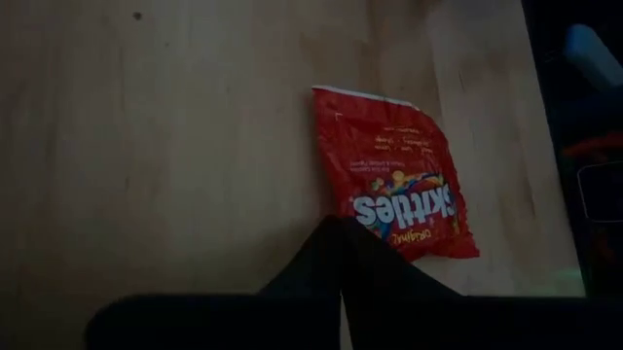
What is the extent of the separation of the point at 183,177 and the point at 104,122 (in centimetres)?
2.5

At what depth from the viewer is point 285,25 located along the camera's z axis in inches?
4.92

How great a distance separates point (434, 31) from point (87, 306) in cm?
20.7

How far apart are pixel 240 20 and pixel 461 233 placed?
130 mm

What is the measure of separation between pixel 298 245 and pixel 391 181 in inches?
1.75

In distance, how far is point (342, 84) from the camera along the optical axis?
13.6 cm

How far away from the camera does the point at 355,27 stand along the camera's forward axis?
5.84 inches

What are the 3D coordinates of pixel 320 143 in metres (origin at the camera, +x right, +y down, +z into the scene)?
(0.003, -0.012, 0.113)

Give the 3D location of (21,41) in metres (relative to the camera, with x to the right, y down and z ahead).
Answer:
(-0.072, -0.034, 0.077)

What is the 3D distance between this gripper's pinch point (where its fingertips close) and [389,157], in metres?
0.04

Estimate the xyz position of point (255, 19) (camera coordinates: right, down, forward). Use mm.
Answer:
(-22, -59, 117)

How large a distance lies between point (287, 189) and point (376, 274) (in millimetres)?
52

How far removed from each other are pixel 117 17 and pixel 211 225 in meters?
0.07

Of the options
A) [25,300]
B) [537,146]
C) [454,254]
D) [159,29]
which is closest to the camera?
[25,300]

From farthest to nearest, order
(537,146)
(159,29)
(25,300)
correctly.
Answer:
1. (537,146)
2. (159,29)
3. (25,300)

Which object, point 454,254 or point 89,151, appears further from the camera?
point 454,254

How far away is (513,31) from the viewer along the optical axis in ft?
0.84

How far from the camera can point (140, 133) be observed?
8.8cm

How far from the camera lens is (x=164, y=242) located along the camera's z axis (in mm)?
86

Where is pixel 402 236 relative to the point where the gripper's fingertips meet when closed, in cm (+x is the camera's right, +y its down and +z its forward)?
(2.4, 0.3, 1.1)

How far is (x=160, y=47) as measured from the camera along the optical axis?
0.315 ft

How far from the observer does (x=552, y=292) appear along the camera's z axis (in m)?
0.20

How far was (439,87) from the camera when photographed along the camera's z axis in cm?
17.8

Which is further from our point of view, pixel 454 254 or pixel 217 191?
pixel 454 254

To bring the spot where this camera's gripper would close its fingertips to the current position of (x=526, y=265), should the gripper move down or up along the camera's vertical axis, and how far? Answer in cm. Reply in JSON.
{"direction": "down", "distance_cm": 3.5}

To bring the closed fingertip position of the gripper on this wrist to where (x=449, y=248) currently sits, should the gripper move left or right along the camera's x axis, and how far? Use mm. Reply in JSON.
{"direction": "right", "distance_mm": 50}

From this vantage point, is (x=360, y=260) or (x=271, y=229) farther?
(x=271, y=229)
